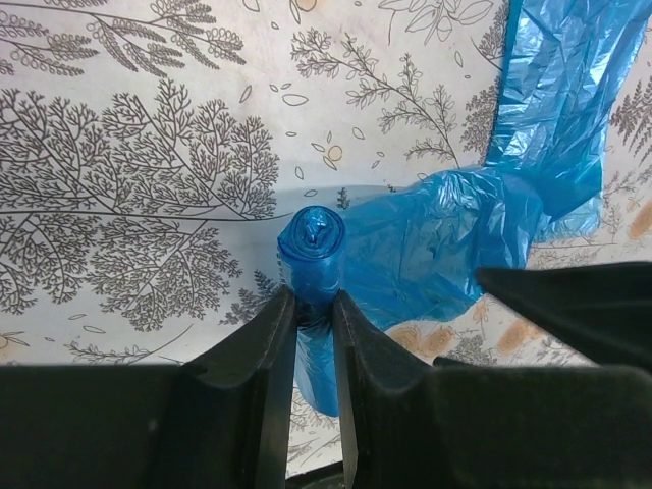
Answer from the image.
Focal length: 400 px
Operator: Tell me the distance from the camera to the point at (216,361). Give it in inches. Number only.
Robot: 3.1
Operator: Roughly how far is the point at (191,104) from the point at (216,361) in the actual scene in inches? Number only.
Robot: 4.1
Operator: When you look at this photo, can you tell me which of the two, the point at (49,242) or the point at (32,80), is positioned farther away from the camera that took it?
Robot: point at (49,242)
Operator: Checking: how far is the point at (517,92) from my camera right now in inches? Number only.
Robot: 8.6
